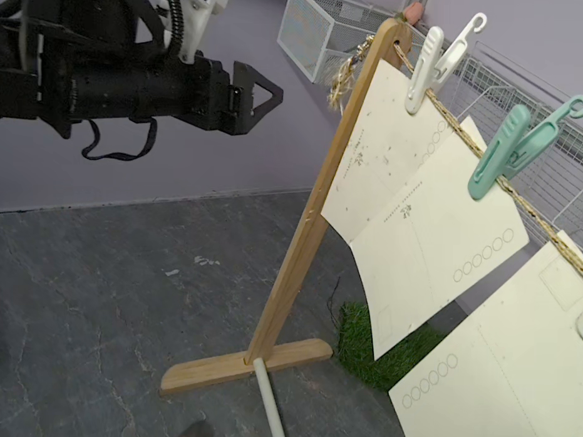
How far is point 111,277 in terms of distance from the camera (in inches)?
26.84

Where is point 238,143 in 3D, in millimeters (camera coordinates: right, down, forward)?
(-94, -139, 878)

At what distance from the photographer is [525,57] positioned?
0.67 m

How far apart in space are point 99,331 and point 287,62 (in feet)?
1.69

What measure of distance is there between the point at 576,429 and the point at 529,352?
0.116ft

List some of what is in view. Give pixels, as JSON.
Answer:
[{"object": "strings", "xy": [542, 229]}]

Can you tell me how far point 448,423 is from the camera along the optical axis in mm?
218

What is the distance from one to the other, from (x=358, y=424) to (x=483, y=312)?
1.404 feet

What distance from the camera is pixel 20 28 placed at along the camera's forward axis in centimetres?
33.7

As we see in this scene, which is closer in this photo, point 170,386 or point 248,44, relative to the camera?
point 170,386

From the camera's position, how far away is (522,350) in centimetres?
18.6

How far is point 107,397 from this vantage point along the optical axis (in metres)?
0.55

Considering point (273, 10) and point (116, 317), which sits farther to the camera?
point (273, 10)

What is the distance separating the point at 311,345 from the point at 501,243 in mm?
482

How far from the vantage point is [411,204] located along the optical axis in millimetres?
271

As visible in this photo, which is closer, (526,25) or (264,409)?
(264,409)

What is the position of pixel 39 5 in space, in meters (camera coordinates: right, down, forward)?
(-0.158, -0.130, 0.323)

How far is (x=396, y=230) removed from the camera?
0.931 feet
